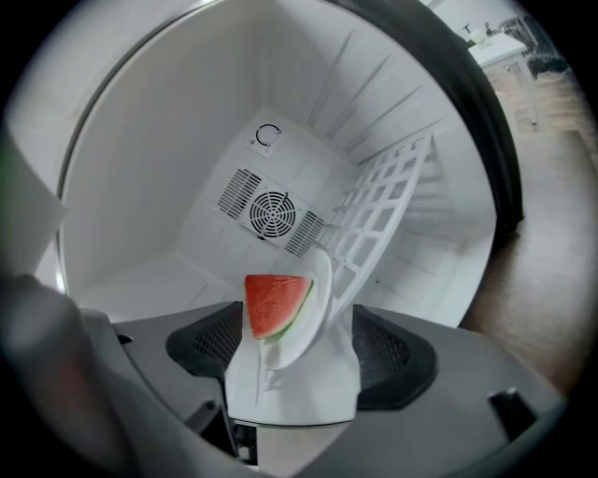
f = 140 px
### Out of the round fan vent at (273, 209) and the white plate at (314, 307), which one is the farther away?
The round fan vent is the farther one.

